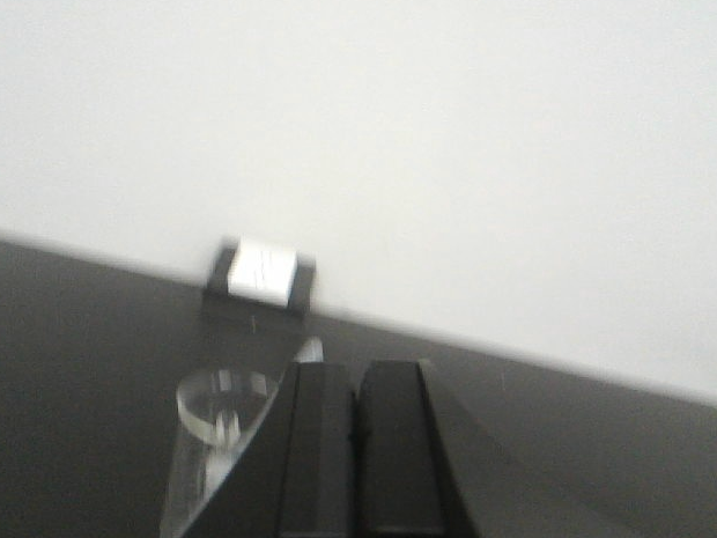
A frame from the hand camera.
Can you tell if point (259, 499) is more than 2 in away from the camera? yes
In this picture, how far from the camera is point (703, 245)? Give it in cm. Point (703, 245) sits about 88.4 cm away.
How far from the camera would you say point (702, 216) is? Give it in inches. 34.4 in from the camera.
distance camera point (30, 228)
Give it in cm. The camera is 85.2 cm from point (30, 228).
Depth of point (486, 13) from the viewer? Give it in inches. About 31.4 in from the camera.
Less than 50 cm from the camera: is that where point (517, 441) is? no
